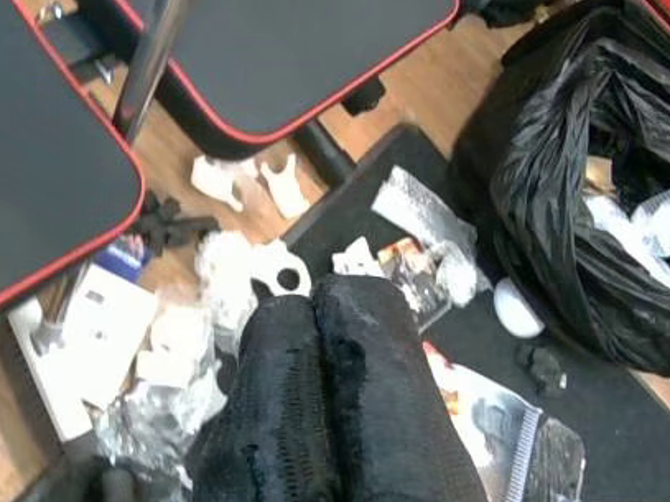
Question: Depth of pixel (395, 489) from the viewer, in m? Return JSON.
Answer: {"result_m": 0.064}

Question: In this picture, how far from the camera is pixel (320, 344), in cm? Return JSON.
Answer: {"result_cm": 8.5}

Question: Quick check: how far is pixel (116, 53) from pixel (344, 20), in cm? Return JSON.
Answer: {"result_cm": 16.5}

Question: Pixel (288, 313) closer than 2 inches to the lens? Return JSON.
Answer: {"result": false}

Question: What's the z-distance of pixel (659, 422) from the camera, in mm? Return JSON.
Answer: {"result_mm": 1170}

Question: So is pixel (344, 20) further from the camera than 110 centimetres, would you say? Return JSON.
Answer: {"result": false}

